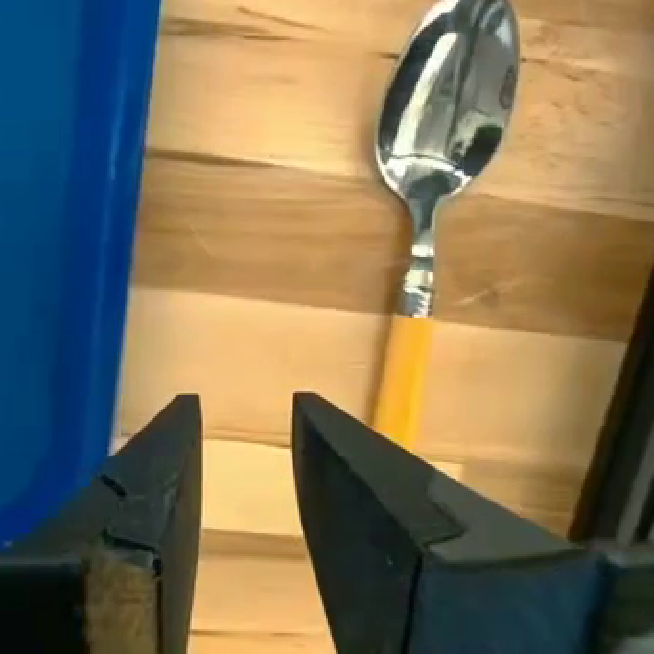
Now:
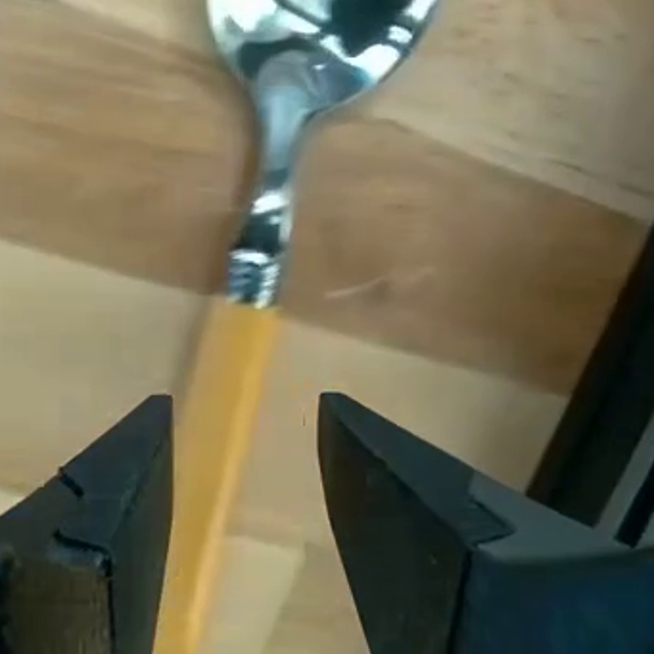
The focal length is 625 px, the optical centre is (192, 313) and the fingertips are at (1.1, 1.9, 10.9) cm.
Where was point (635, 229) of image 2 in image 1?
out of view
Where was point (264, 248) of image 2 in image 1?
[421, 282]
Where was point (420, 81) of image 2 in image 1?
[501, 168]
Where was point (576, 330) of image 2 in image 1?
[623, 300]
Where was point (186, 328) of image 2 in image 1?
[378, 335]
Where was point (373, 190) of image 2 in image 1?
[480, 236]
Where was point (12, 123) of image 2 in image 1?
[271, 237]
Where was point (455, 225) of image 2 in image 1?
[534, 248]
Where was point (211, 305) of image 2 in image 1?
[392, 320]
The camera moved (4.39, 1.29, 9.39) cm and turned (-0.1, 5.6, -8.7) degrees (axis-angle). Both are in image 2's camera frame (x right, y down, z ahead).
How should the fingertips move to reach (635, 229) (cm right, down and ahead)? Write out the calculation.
Match in image 1: out of view, so can't triangulate
Estimated depth ≈ 14.5 cm
Right of the camera = (x − centre x) × depth ÷ focal length = (635 − 192) × 14.5 ÷ 625 = 10.3 cm
Down from the camera = (y − centre y) × depth ÷ focal length = (229 − 313) × 14.5 ÷ 625 = -1.9 cm
From the fingertips = (right, down, depth) − fingertips = (10.3, -1.9, 14.5) − (1.1, 1.9, 10.9) = (9.2, -3.8, 3.6) cm
Between the fingers? no
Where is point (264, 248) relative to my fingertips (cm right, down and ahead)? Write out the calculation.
Match in image 1: (421, 282)
Lens distortion: small
Without the rotation = (421, 282) rotated by (0.1, -5.6, 8.7) degrees = (356, 311)
Parallax in x = 356 − 264 = 92 px
Pixels from centre = 356 − 192 = 164 px
Depth = (focal length × move right − pixels from centre × move ahead) ÷ parallax = (625 × 4.39 − 164 × 9.39) ÷ 92 = (2743.75 − 1539.96) ÷ 92 = 1203.79 ÷ 92 = 13.1 cm
Right of the camera = (x − centre x) × depth ÷ focal length = (264 − 192) × 13.1 ÷ 625 = 1.5 cm
Down from the camera = (y − centre y) × depth ÷ focal length = (248 − 313) × 13.1 ÷ 625 = -1.4 cm
From the fingertips = (right, down, depth) − fingertips = (1.5, -1.4, 13.1) − (1.1, 1.9, 10.9) = (0.4, -3.3, 2.2) cm
Between the fingers? no
